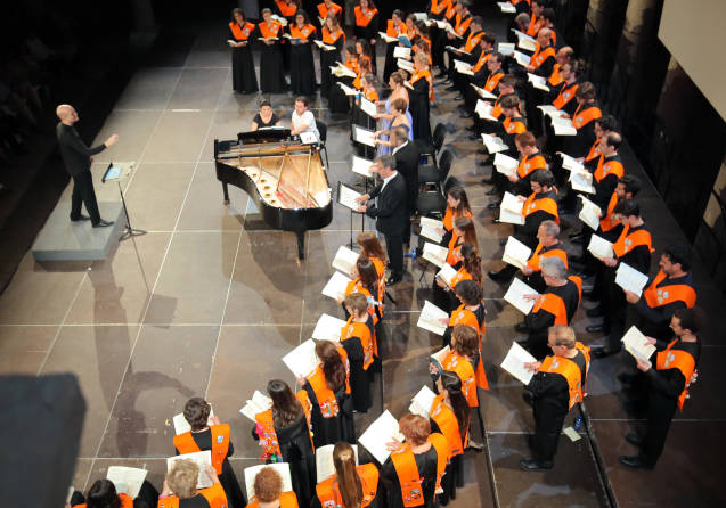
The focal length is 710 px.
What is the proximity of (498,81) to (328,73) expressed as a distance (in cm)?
370

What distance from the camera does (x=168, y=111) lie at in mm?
12612

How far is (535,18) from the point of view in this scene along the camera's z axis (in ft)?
40.9

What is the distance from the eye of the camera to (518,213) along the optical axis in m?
7.93

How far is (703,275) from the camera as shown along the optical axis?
28.9ft

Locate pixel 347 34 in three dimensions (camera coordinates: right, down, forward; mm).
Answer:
(-368, -5032, 16134)

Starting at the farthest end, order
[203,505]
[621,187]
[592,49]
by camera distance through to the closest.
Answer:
[592,49]
[621,187]
[203,505]

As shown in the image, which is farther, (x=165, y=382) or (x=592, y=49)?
(x=592, y=49)

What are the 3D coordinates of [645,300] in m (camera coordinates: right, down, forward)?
(2.67, 0.43, 6.72)

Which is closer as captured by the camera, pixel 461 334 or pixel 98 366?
pixel 461 334

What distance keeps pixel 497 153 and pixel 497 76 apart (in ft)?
5.71

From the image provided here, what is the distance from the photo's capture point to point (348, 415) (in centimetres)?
628

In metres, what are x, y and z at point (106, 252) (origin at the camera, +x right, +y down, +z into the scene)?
(-3.33, -0.02, 9.21)

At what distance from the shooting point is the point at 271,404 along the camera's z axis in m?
5.67

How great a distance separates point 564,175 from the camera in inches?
384

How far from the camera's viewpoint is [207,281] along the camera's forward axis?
881 centimetres

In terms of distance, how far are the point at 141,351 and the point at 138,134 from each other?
5.23 m

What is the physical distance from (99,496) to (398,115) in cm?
585

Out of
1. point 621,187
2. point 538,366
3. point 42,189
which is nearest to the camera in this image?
point 538,366

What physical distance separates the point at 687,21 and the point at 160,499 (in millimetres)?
8222

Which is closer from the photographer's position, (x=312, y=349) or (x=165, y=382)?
(x=312, y=349)

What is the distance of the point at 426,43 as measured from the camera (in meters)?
11.3

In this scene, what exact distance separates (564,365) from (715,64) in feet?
14.8
